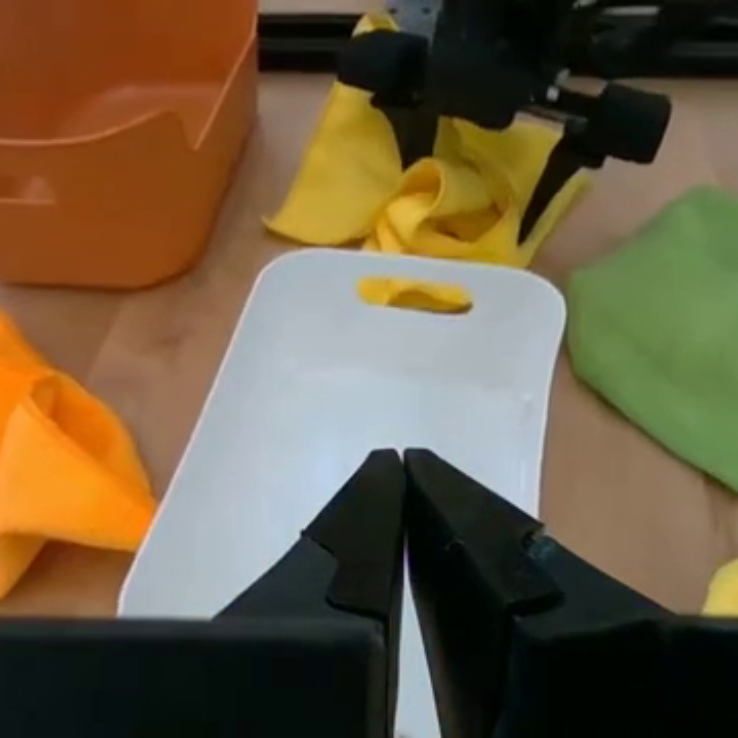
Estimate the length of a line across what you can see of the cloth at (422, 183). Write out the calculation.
Real size ≈ 17.1 cm
Endpoints: (303, 159), (562, 212)
Apparent size = sqrt((562 - 303)^2 + (212 - 159)^2) = 264 px
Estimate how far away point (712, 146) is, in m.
0.475
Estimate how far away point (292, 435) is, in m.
0.334
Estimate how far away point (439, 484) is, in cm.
9.0
